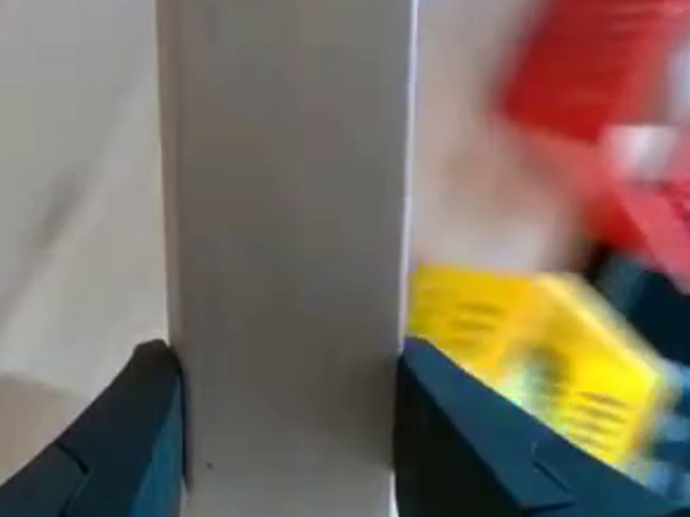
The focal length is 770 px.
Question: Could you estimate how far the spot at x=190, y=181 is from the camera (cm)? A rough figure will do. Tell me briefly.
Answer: The spot at x=190, y=181 sits about 9 centimeters away.

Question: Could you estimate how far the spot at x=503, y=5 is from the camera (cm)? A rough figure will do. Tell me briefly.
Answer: The spot at x=503, y=5 sits about 30 centimeters away.

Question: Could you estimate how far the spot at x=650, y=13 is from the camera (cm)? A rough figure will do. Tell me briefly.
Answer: The spot at x=650, y=13 sits about 28 centimeters away.

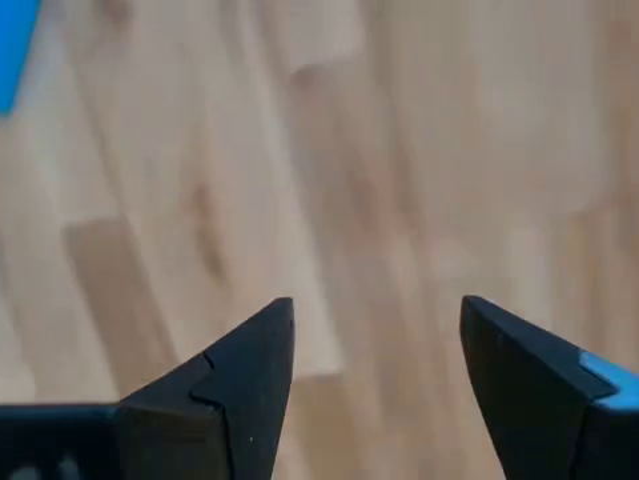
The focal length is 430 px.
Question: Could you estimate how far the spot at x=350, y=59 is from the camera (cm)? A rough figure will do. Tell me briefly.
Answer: The spot at x=350, y=59 sits about 19 centimeters away.

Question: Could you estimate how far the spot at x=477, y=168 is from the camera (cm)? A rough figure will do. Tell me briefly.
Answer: The spot at x=477, y=168 sits about 18 centimeters away.

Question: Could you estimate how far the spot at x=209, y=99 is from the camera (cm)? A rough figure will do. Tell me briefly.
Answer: The spot at x=209, y=99 sits about 20 centimeters away.

